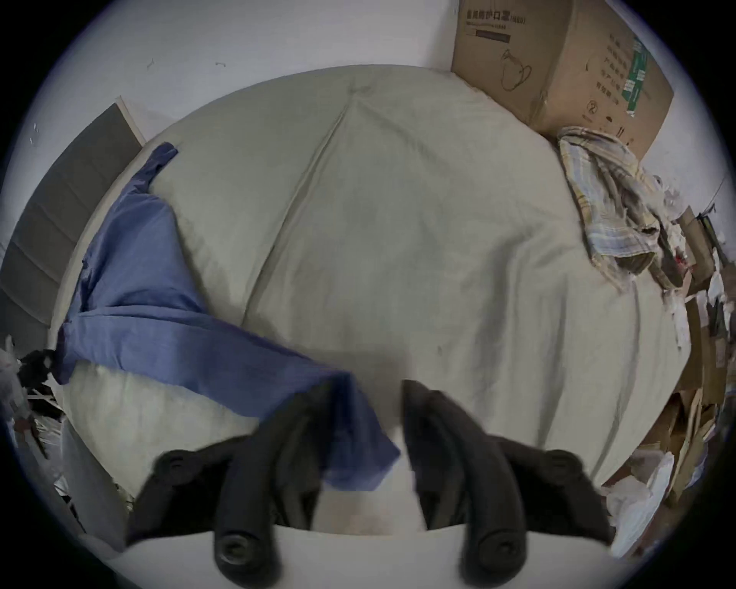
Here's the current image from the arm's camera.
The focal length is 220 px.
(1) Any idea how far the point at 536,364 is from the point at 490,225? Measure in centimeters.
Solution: 12.3 cm.
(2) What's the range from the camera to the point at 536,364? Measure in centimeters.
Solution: 12.2 cm.
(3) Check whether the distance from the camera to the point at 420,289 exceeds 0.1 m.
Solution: Yes.
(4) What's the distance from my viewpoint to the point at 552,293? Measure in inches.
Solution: 5.6 in.
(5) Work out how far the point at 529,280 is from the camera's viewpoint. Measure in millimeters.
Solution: 149 mm.
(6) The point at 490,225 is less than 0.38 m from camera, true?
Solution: Yes.
